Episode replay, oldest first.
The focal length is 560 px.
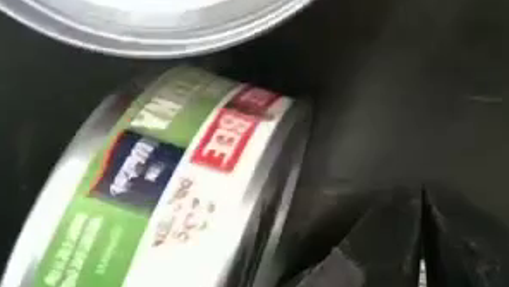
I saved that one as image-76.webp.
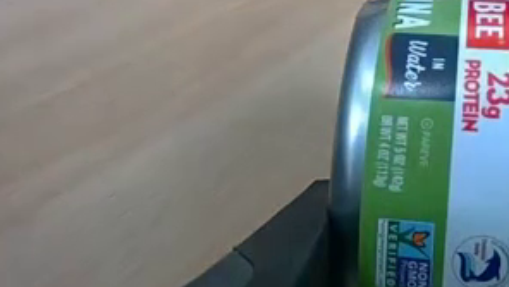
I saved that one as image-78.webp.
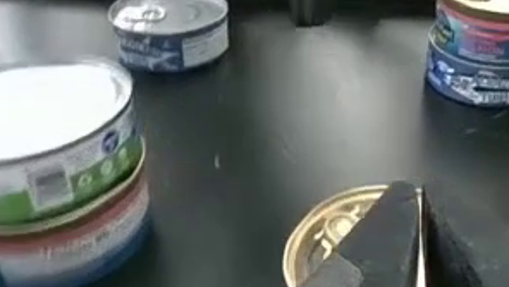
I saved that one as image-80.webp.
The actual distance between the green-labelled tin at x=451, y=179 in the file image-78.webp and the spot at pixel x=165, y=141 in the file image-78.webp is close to 0.09 m.
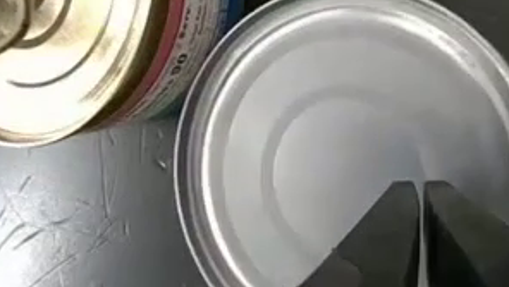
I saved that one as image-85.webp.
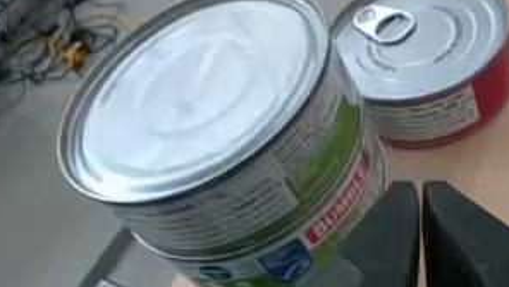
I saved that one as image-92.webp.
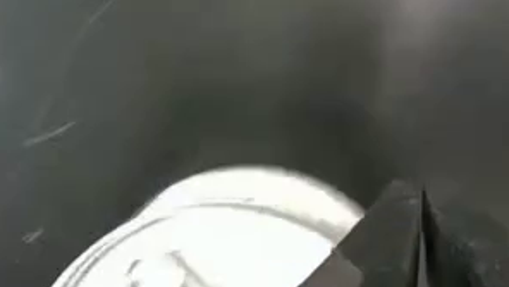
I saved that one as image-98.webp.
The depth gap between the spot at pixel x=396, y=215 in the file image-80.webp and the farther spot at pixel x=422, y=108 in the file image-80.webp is 0.28 m.
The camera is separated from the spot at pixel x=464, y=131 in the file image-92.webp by 0.22 m.
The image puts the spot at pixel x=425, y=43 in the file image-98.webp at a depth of 0.14 m.
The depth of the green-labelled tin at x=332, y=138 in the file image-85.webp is 0.12 m.
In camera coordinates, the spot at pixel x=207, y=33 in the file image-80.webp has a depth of 0.42 m.
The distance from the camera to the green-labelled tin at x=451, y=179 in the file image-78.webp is 0.08 m.
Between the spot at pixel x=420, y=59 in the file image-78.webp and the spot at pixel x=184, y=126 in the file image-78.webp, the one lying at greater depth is the spot at pixel x=184, y=126 in the file image-78.webp.
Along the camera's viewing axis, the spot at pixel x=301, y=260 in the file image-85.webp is 0.12 m out.
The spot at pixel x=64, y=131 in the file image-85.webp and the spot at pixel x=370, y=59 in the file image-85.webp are 0.08 m apart.
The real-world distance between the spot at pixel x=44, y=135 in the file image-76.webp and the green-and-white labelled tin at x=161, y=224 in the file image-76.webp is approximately 0.09 m.
